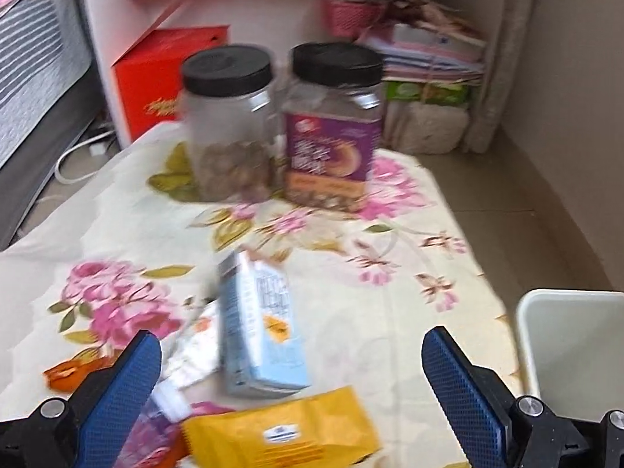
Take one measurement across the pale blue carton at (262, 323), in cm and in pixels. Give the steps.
Real span ≈ 6.0 cm
Edge pixels: (219, 334), (293, 317)
Apparent span = sqrt((293 - 219)^2 + (334 - 317)^2) = 76 px
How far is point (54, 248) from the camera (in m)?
0.379
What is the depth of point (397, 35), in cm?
72.9
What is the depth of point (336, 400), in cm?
24.6
